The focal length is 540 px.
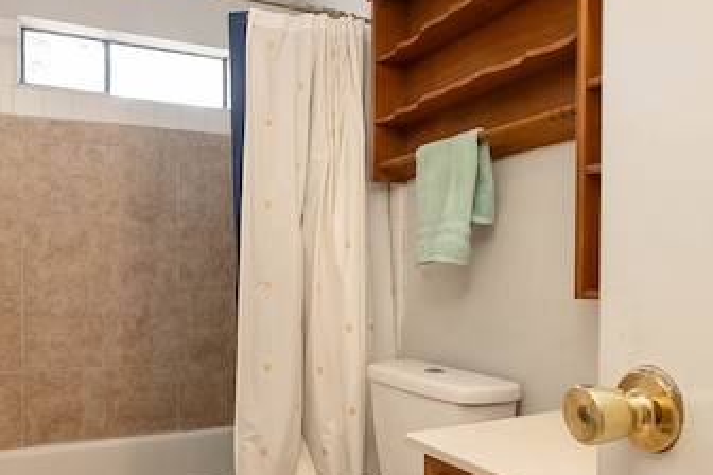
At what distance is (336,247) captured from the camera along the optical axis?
6.00ft

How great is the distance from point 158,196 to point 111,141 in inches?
11.6

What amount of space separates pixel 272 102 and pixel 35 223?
1109 millimetres

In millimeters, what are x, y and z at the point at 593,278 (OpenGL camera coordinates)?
(468, -92, -1165)

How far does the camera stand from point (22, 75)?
2136mm

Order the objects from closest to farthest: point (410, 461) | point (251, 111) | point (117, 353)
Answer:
1. point (410, 461)
2. point (251, 111)
3. point (117, 353)

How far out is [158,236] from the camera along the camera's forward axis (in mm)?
2310

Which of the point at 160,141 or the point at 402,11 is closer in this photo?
the point at 402,11

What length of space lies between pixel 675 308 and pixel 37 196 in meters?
2.25

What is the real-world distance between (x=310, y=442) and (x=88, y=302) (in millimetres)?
1134

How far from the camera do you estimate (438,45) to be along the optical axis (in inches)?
69.8

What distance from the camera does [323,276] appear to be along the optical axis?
1.80 m

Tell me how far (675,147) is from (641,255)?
0.08m

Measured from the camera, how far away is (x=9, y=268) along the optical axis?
199cm

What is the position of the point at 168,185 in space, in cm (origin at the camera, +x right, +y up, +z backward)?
(-84, 22, -235)

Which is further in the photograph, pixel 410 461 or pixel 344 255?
pixel 344 255

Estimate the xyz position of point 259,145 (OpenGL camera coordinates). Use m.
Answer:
(-0.32, 0.29, -1.77)

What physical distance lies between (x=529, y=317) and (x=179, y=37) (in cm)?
188

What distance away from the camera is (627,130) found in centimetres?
47

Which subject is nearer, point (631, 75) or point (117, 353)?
point (631, 75)

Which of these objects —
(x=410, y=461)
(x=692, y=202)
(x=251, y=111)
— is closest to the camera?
(x=692, y=202)

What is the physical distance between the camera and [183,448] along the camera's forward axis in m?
2.23

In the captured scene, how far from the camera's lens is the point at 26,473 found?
189 cm
